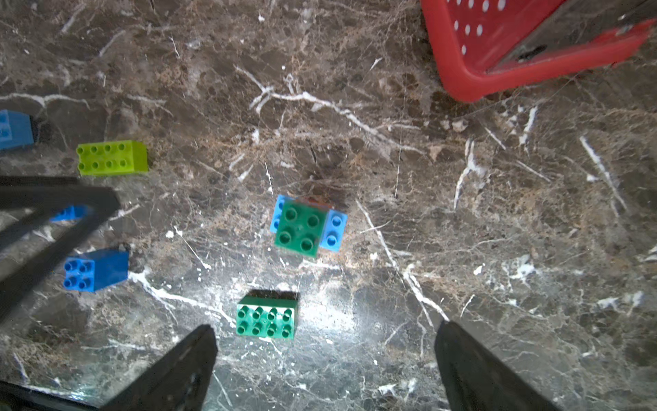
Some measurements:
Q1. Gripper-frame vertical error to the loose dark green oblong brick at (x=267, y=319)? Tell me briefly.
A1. You'd move 0.123 meters down.

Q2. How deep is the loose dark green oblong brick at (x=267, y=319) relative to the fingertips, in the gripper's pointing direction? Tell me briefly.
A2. 0.105 meters more.

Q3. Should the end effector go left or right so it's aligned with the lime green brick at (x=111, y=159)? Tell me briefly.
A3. The answer is left.

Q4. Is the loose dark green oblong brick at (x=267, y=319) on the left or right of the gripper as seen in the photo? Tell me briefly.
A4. Left, no doubt.

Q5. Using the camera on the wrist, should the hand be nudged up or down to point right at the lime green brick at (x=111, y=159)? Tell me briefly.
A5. Camera frame says up.

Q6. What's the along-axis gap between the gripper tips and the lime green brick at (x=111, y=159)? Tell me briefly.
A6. Around 0.182 meters to go.

